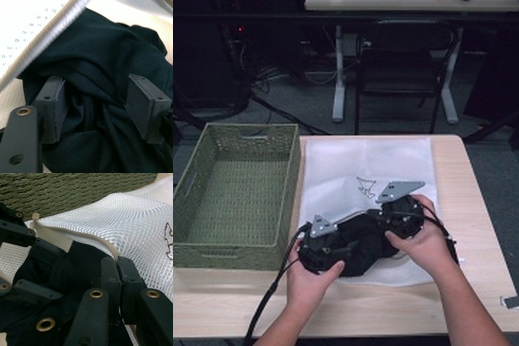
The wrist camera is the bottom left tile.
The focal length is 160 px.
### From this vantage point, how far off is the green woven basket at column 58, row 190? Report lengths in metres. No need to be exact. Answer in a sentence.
The green woven basket at column 58, row 190 has a depth from the camera of 0.27 metres.

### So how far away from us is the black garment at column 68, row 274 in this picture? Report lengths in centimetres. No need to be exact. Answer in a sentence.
Seen from the camera, the black garment at column 68, row 274 lies at a depth of 15 centimetres.

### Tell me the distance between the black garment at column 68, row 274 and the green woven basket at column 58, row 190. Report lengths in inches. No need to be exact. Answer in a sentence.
The black garment at column 68, row 274 and the green woven basket at column 58, row 190 are 7 inches apart.

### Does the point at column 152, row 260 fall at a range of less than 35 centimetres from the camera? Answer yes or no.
Yes.

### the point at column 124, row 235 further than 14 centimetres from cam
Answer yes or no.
Yes.

